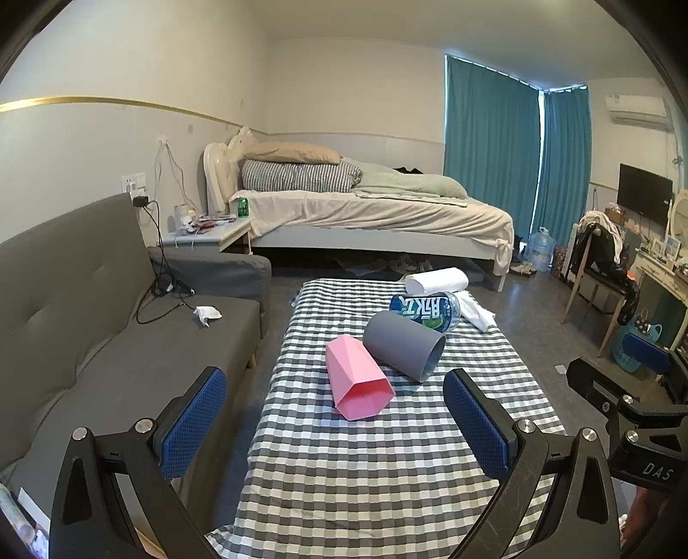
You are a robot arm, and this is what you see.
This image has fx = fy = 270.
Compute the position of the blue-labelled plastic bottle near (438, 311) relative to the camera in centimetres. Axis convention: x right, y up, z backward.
(16.7, -2.7, -40.4)
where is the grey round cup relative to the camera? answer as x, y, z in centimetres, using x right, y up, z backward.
(9.8, -6.8, -31.9)
